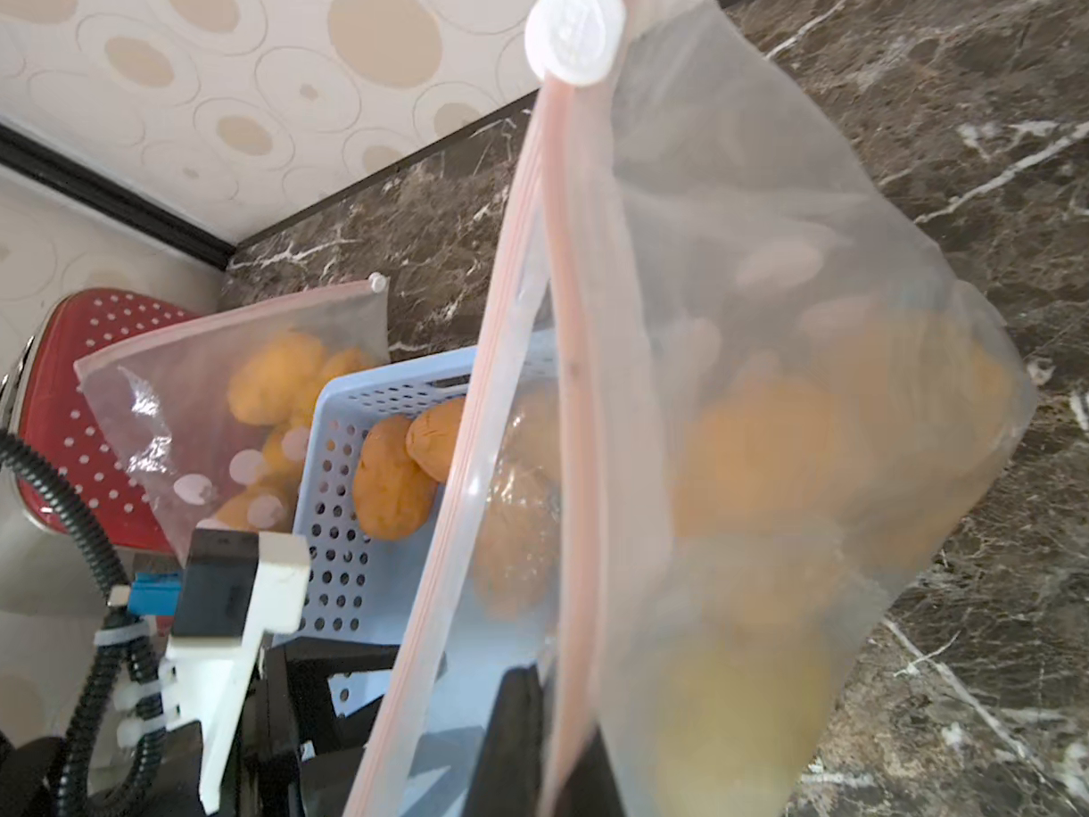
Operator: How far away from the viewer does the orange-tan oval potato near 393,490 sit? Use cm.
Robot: Its depth is about 43 cm.
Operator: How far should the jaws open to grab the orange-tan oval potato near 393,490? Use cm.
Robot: Probably around 5 cm.
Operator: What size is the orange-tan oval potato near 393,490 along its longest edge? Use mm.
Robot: close to 76 mm
